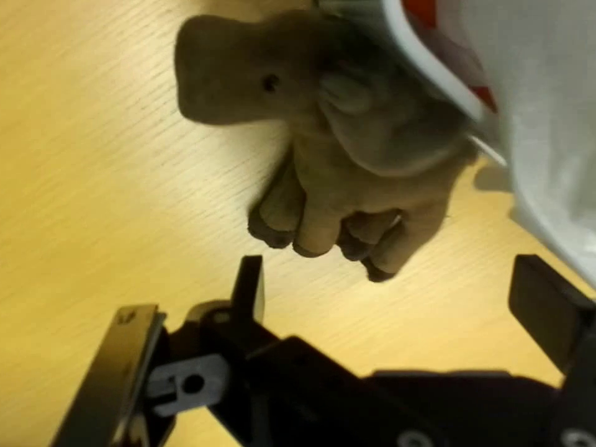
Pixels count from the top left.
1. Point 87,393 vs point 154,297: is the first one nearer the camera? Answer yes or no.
Yes
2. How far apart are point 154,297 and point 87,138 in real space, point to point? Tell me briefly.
Roughly 12.3 centimeters in a straight line.
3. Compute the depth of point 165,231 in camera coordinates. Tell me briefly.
Roughly 32.0 centimeters.
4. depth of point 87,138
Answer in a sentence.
It's roughly 28.7 centimeters from the lens.
